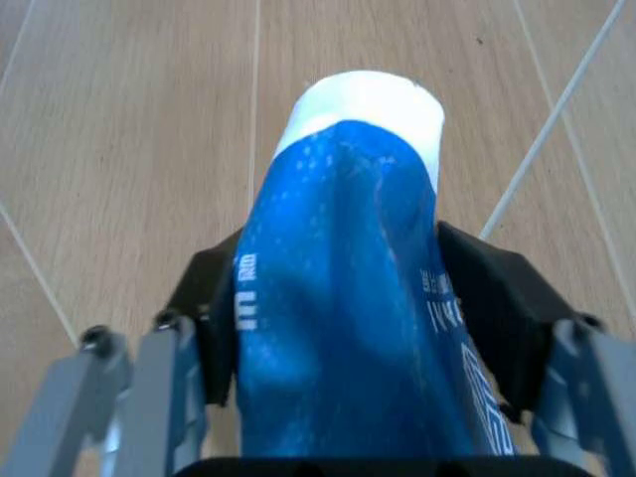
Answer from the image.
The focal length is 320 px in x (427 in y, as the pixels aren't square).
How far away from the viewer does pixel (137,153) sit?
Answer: 6.8 in
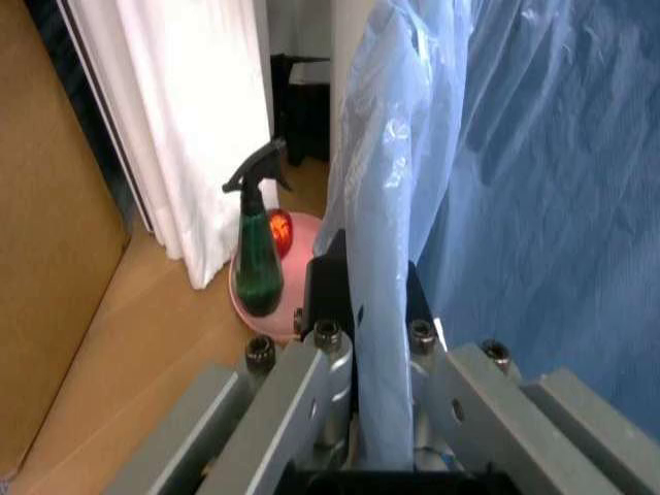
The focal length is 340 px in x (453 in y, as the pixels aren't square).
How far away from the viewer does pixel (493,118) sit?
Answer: 7.6 in
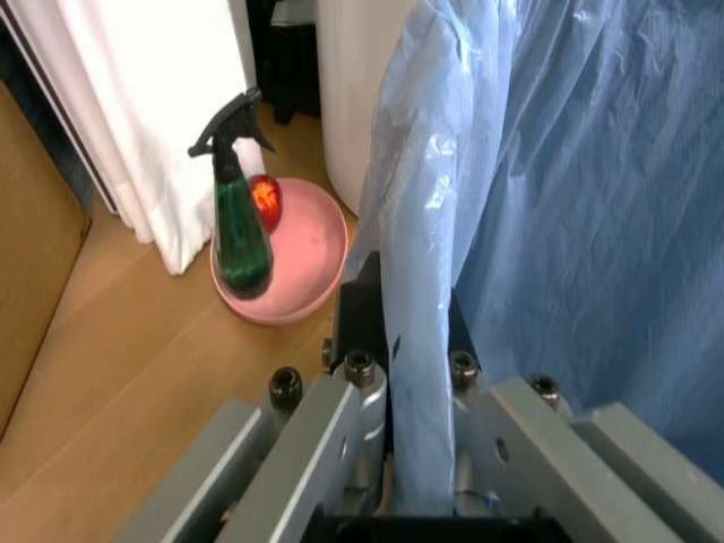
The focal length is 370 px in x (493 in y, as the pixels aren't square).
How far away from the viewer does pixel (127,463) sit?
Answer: 17.6 in
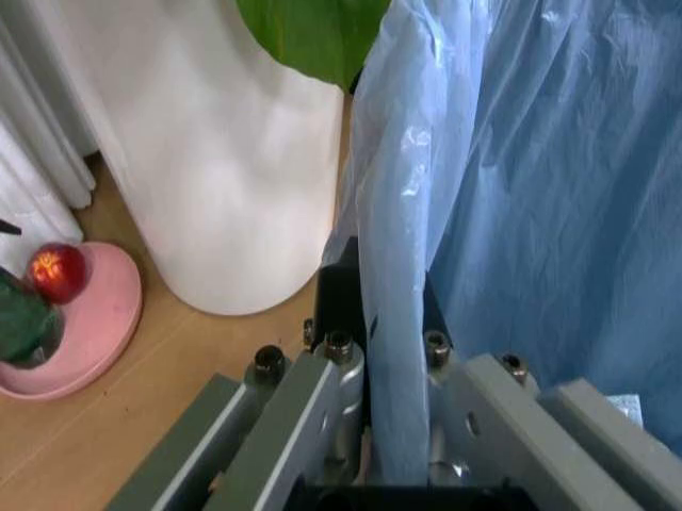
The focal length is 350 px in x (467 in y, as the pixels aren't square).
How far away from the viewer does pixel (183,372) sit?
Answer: 21.2 in
